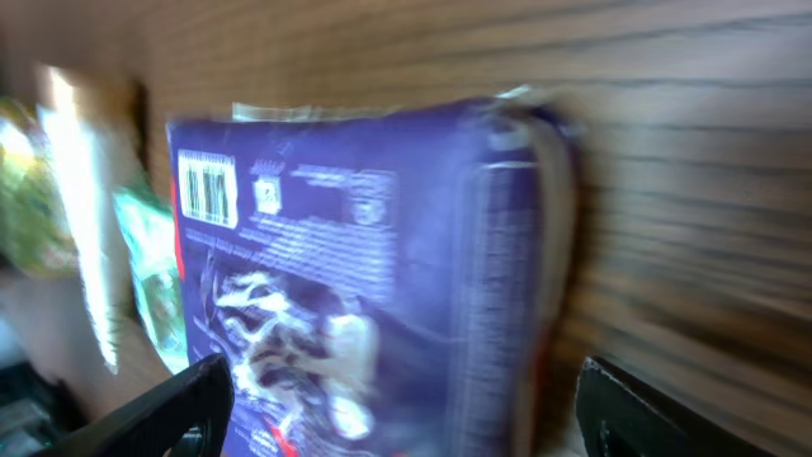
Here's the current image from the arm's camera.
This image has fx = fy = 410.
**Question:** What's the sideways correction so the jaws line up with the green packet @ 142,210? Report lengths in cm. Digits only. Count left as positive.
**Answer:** 13.7

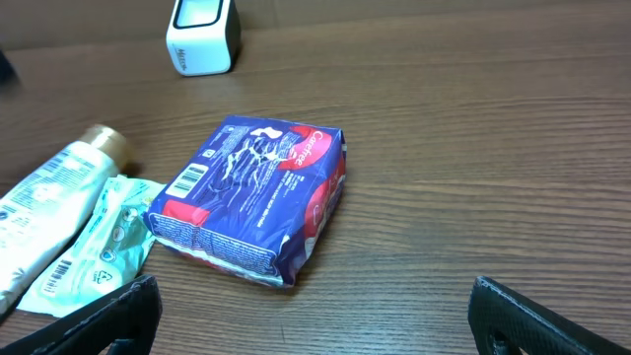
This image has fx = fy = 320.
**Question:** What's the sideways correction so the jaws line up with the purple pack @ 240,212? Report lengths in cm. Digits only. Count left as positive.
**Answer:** 5.0

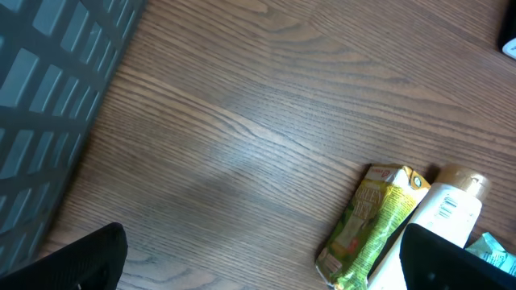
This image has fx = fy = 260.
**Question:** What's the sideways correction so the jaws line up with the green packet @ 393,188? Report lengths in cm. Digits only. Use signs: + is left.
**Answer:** -12.5

